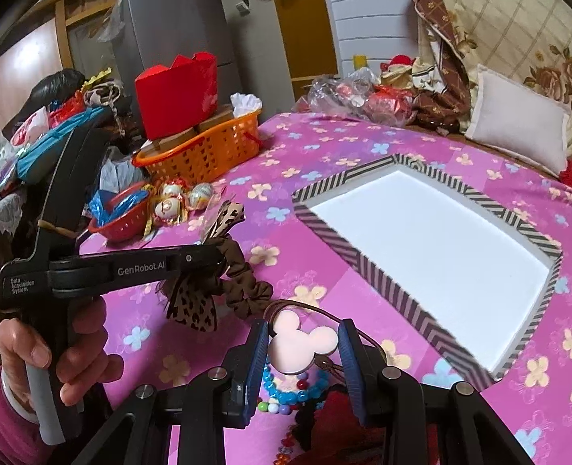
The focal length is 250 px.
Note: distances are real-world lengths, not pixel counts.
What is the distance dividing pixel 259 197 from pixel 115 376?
13.87 inches

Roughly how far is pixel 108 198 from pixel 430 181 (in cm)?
67.4

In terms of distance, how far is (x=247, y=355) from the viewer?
8.5 cm

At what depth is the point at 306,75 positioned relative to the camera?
1235 millimetres

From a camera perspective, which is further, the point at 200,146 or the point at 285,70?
the point at 285,70

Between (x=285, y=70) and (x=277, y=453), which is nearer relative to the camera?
(x=277, y=453)

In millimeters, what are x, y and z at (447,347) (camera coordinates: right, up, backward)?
(133, -90, -155)

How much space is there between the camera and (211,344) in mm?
227

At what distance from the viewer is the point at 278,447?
0.138 meters

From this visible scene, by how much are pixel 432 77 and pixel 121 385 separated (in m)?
1.191

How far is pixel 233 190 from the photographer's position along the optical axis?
1.576ft

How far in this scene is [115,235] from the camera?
0.407 meters

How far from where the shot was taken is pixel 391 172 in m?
0.416

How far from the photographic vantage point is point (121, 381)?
0.202 m

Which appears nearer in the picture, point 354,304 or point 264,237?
point 354,304

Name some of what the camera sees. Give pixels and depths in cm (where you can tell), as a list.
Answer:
- brown cord [361,332]
- brown scrunchie [240,284]: 21.5 cm
- blue bead bracelet [288,396]
- shallow white tray [429,255]: 25.6 cm
- leopard-print bow [194,306]: 19.8 cm
- grey cabinet [176,27]

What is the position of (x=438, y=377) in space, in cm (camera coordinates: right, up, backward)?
(12.9, -11.9, -15.3)

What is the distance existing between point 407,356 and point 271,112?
5.715 feet
